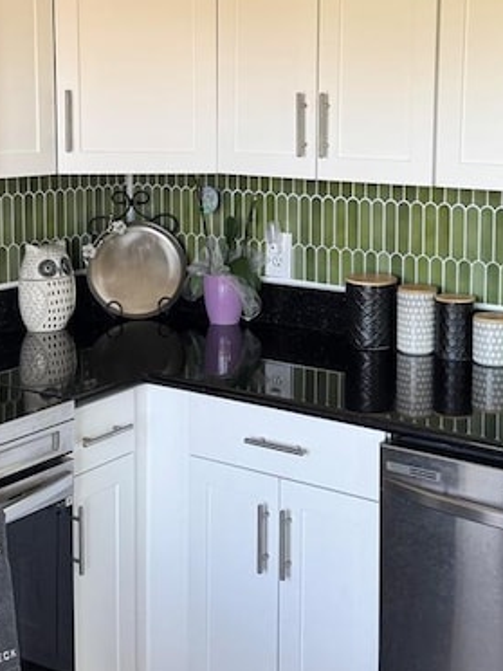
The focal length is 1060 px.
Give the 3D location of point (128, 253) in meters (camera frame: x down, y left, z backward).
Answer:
(-0.25, 0.36, -3.18)

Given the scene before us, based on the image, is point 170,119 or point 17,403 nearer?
point 17,403

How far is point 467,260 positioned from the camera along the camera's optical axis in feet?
9.12

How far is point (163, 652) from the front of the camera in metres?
2.79

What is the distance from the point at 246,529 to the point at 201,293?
2.83 ft

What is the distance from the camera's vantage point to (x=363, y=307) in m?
2.80

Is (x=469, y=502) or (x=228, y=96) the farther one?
(x=228, y=96)

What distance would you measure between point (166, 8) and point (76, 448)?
1.15 m

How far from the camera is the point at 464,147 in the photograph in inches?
95.2

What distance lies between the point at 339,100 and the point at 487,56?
1.31ft

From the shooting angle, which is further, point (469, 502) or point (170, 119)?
point (170, 119)

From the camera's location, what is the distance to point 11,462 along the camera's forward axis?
2.28 meters

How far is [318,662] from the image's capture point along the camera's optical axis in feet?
8.24

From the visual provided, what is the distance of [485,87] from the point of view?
2.36 meters

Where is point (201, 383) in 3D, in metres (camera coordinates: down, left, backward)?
(0.11, 0.12, -2.57)

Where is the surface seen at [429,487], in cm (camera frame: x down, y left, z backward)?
(31, -37, -223)

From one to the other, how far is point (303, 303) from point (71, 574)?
40.4 inches

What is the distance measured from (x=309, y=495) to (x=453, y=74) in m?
1.01

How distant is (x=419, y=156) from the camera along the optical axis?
2485 mm

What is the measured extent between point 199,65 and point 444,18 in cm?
70

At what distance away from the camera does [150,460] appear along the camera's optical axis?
8.82ft
